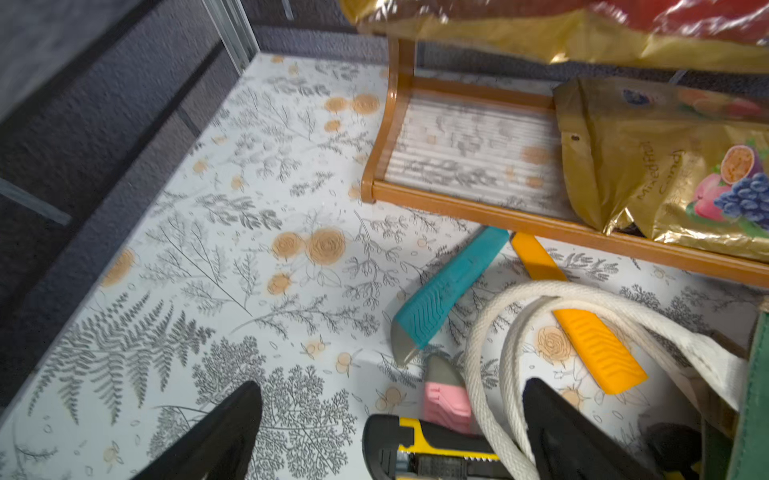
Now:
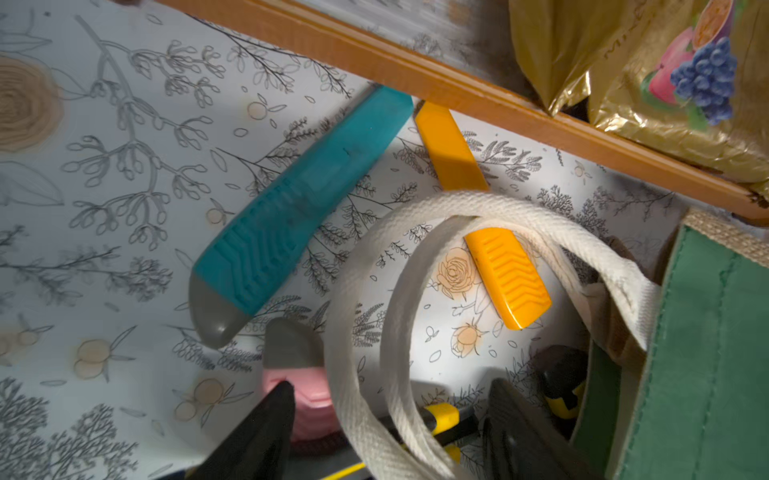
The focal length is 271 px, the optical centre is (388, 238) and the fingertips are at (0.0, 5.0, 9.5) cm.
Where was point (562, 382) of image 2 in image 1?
[677, 457]
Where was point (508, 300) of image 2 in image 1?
[601, 367]
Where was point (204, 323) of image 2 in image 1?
[397, 350]
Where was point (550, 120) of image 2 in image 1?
[608, 238]
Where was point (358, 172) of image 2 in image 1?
[476, 272]
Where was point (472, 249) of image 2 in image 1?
[563, 326]
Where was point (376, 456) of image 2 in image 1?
[501, 442]
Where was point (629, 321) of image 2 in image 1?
[714, 384]
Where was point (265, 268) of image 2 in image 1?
[429, 322]
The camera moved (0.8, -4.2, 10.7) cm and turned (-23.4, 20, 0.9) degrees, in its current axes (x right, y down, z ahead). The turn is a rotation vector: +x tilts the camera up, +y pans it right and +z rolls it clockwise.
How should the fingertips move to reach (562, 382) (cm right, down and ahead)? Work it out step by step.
Same point in image 1: (677, 457)
Lens distortion: small
Corrected for the turn = (677, 457) rotated by (23.4, -20, -0.9) degrees = (499, 285)
Shift in y = 285 − 382 = -97 px
Pixels from centre = 285 − 238 = 47 px
Depth = (focal length × move down − pixels from centre × move ahead) ÷ shift = (271 × (-4.2) − 47 × 10.7) ÷ (-97) = (-1138.2 − 502.9) ÷ (-97) = -1641.1 ÷ (-97) = 16.9 cm
Right of the camera ≈ 10.9 cm
Down from the camera ≈ 8.5 cm
Offset = (right, down, depth) − fingertips = (10.9, 8.5, 16.9) − (0.0, 5.0, 9.5) = (10.9, 3.5, 7.4) cm
Is that point where the fingertips would close? no
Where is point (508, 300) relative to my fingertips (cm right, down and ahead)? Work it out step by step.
Same point in image 1: (601, 367)
Lens distortion: small, but non-square pixels can throw off triangulation
Depth ≈ 15.7 cm
Right of the camera ≈ 7.0 cm
Down from the camera ≈ 3.4 cm
Offset = (right, down, depth) − fingertips = (7.0, 3.4, 15.7) − (0.0, 5.0, 9.5) = (7.0, -1.6, 6.2) cm
Is that point where the fingertips would close? no
